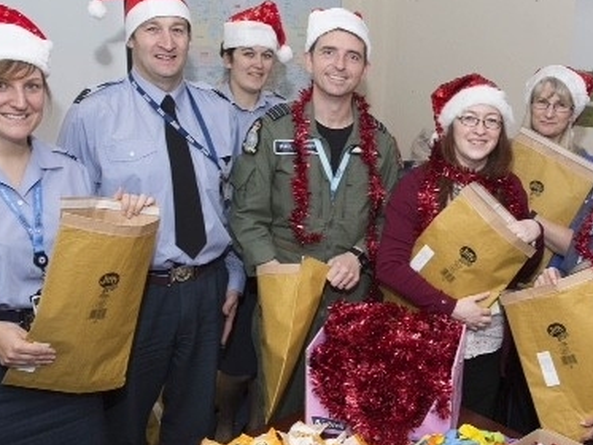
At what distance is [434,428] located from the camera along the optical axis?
5.33 ft

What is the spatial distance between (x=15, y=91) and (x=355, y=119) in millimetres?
1058

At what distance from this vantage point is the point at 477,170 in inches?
82.5

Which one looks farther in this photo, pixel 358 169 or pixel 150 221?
pixel 358 169

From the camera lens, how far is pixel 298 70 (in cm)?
381

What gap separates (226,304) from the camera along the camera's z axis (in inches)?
94.7

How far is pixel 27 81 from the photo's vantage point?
68.7 inches

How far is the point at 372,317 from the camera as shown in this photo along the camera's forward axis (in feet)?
5.84

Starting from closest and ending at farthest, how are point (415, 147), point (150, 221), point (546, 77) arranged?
point (150, 221) → point (546, 77) → point (415, 147)

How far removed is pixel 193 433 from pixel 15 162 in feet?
3.59

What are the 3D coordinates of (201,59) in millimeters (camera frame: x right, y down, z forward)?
(-459, -797, 3399)

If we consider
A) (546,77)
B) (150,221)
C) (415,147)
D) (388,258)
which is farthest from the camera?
(415,147)

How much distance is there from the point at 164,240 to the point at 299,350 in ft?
1.73

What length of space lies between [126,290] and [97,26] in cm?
166

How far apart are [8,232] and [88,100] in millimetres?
642

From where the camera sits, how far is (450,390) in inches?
62.2

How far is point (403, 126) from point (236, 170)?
81.3 inches

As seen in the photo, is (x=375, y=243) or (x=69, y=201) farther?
(x=375, y=243)

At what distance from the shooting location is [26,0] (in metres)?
2.78

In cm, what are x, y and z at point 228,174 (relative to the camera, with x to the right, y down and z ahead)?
(-23, -16, 233)

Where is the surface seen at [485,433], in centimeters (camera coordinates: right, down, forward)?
(45, 50, 156)

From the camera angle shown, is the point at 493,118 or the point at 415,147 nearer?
the point at 493,118

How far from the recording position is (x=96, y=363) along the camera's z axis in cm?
175
